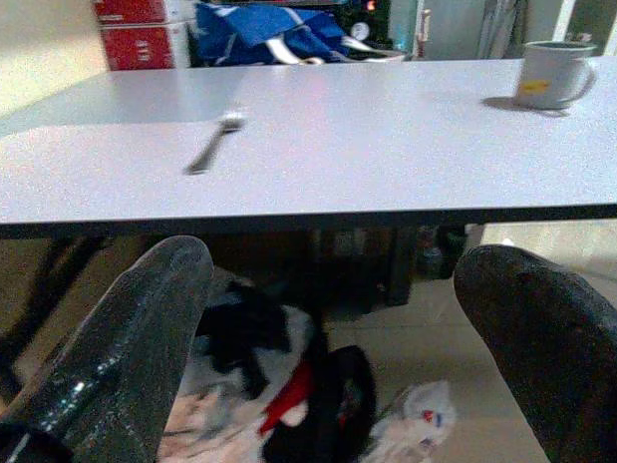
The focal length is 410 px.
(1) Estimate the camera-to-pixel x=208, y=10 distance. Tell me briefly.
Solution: In camera coordinates, pixel x=208, y=10 has a depth of 97.3 cm.
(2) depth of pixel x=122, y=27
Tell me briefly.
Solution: From where the picture was taken, pixel x=122, y=27 is about 88.5 cm away.
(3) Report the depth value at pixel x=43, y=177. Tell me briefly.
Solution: The distance between the lens and pixel x=43, y=177 is 38.0 cm.
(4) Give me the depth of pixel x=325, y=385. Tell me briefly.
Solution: The depth of pixel x=325, y=385 is 82.9 cm.
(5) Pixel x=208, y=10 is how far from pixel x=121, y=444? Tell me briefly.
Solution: The distance separating pixel x=121, y=444 and pixel x=208, y=10 is roughly 110.1 cm.
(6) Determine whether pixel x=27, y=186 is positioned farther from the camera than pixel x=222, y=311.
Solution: no
